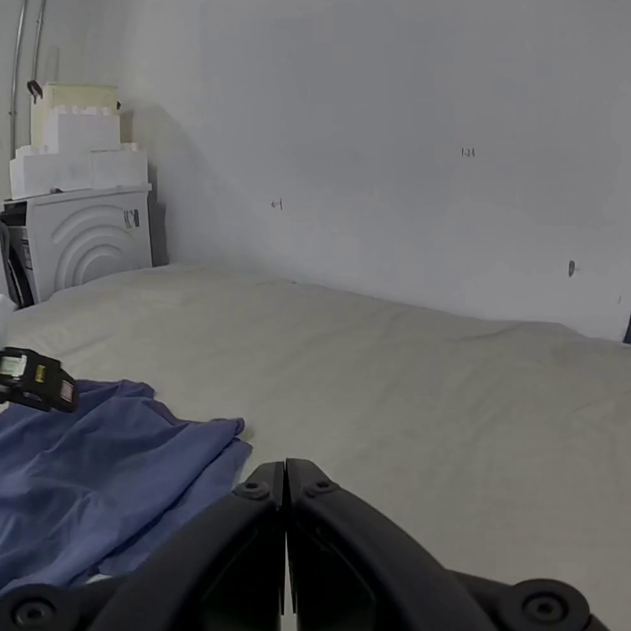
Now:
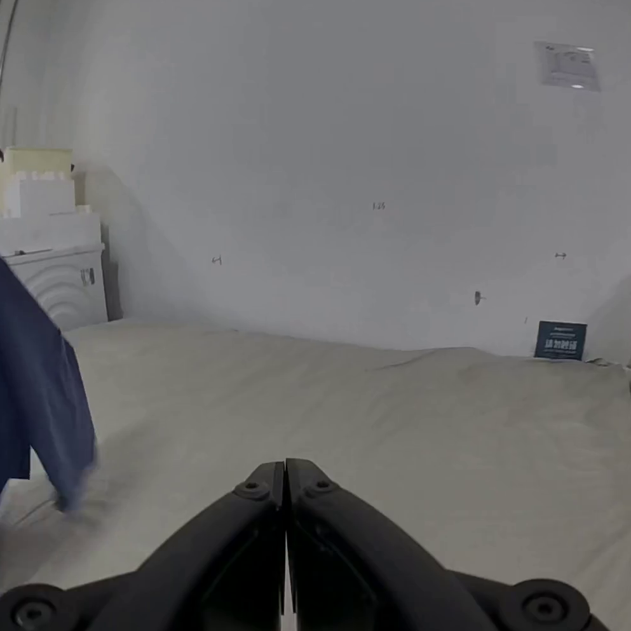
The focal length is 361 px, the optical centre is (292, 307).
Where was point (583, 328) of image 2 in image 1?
out of view
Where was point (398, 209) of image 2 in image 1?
[490, 157]
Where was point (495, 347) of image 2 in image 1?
[584, 326]
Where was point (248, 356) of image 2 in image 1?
[310, 312]
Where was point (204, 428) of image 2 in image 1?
[259, 400]
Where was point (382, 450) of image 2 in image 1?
[482, 446]
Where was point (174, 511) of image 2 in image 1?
hidden
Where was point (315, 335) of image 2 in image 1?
[384, 294]
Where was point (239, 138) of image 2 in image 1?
[306, 69]
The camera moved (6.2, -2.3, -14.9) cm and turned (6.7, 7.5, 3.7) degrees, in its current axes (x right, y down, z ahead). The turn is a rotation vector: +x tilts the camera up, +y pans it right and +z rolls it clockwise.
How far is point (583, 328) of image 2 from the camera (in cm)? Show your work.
Match in image 1: out of view, so can't triangulate
Estimated depth ≈ 91.9 cm
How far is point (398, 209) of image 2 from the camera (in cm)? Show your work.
Match in image 1: (490, 157)
Lens distortion: too large to triangulate
Estimated depth ≈ 109.5 cm
